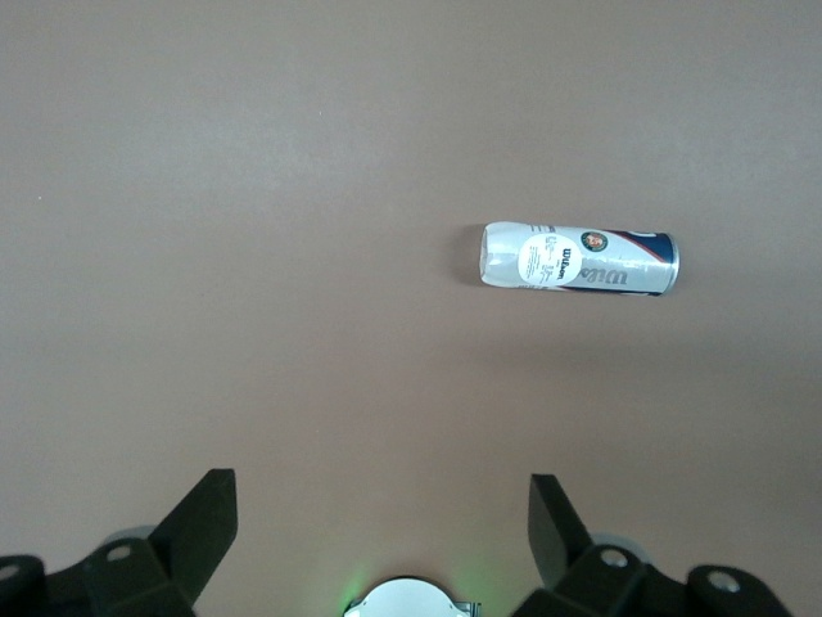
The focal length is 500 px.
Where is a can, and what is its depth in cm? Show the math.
Location: (523, 256)
Opposite edges: (480, 252), (679, 267)
Size in the image = sqrt((679 - 480)**2 + (267 - 252)**2) = 200 px
Physical size ~ 22.0 cm
Depth = focal length * physical size / size in the image = 500 * 22.0 / 200 = 55.0 cm
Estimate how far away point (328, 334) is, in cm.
64.7
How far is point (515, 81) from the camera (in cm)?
57.6
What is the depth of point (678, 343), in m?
0.641
